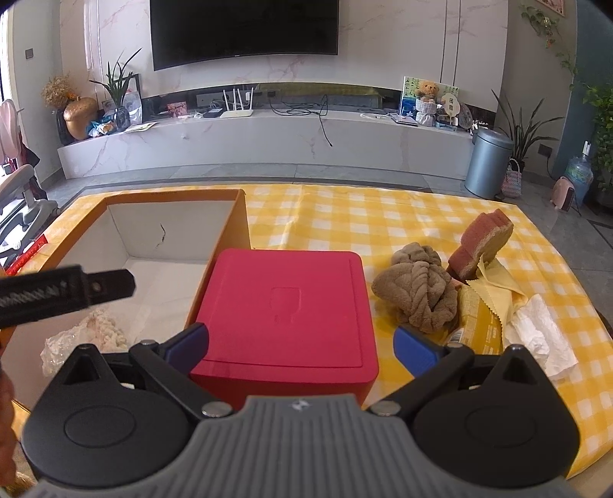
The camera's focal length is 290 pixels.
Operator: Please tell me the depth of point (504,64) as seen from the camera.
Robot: I'd estimate 1.19 meters.
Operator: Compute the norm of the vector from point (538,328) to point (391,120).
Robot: approx 1.50 meters
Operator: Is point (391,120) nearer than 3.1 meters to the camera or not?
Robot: yes
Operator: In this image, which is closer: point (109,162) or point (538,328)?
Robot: Point (538,328) is closer.
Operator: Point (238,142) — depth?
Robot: I'd say 1.53 meters.
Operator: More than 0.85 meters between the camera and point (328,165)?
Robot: yes
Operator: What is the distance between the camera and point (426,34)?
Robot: Depth: 1.18 meters.
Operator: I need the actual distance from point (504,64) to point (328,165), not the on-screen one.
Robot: About 1.44 meters, straight-line.
